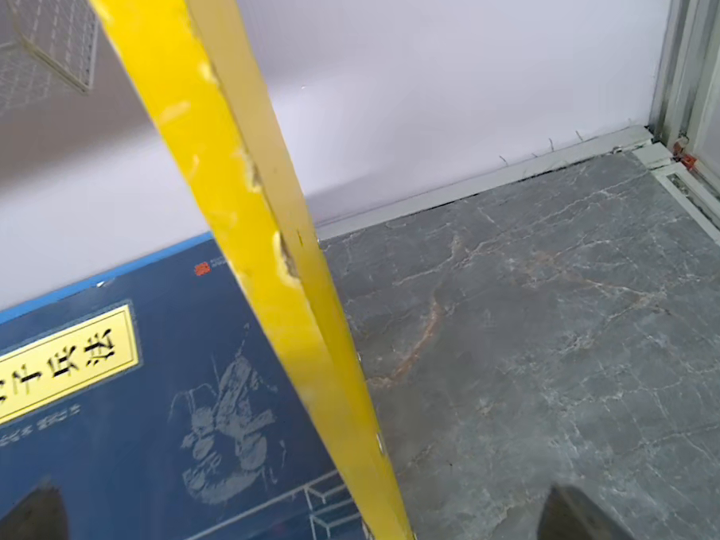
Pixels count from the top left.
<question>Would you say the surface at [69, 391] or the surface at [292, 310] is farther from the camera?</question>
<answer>the surface at [69, 391]</answer>
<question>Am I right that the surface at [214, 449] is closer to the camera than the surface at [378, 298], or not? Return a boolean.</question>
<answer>true</answer>
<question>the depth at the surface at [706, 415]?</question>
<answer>14.8 inches</answer>
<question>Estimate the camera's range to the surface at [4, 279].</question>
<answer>20.7 inches</answer>
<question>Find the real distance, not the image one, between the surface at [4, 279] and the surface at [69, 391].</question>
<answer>14.6 inches</answer>
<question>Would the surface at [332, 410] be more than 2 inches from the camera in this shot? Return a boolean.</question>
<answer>true</answer>
